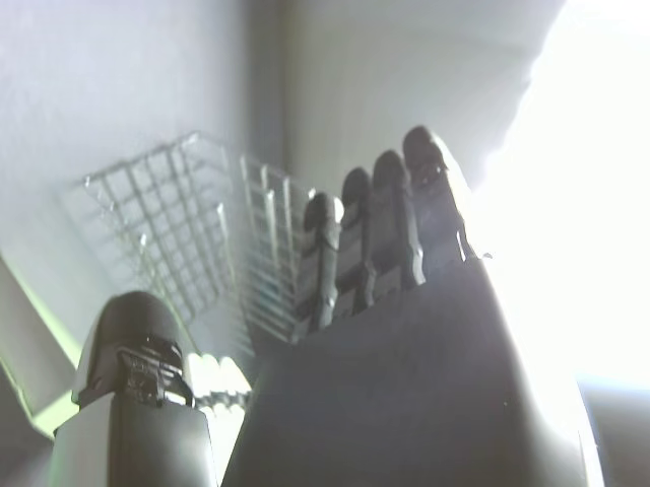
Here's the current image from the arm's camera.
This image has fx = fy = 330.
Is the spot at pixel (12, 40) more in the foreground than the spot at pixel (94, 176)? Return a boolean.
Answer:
true
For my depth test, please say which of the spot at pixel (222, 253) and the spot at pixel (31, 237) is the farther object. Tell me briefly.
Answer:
the spot at pixel (222, 253)
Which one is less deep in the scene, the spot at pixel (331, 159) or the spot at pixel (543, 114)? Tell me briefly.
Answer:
The nearer one is the spot at pixel (543, 114).
